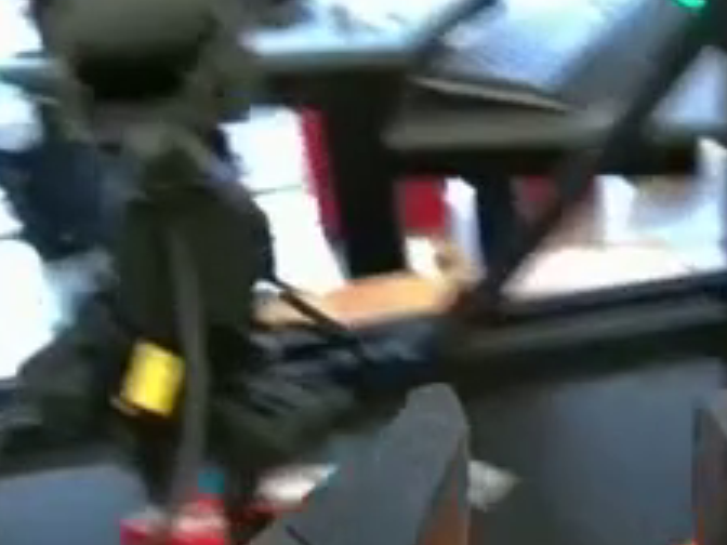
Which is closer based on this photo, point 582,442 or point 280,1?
point 582,442

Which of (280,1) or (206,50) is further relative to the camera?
(280,1)

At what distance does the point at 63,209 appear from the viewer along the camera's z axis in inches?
121.54

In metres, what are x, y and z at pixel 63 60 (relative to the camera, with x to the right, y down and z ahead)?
(-0.128, -0.092, 0.468)

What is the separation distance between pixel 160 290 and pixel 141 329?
0.022 meters

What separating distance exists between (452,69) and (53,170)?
2244 millimetres

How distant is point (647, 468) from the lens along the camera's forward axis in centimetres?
57.2

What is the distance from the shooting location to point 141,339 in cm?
46.4

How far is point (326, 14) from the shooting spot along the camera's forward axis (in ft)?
3.634

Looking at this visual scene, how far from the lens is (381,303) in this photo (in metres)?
0.785

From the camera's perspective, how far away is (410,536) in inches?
2.90

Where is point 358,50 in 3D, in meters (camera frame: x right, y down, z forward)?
(-0.002, -0.208, 0.991)

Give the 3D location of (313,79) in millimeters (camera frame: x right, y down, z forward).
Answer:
(-45, -182, 1003)

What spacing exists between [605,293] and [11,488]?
15.96 inches

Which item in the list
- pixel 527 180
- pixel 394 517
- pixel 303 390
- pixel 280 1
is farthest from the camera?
pixel 280 1

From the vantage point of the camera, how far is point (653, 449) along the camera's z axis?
589mm

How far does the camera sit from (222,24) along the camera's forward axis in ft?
1.565

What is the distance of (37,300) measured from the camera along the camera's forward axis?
9.422 feet

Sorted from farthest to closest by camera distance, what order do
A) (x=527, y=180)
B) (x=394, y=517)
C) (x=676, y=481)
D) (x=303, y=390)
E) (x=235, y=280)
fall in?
(x=527, y=180)
(x=676, y=481)
(x=303, y=390)
(x=235, y=280)
(x=394, y=517)

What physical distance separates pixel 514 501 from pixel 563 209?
186mm

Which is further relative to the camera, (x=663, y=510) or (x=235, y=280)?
(x=663, y=510)

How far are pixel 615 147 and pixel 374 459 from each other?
1.879 ft

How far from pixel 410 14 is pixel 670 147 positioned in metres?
0.328
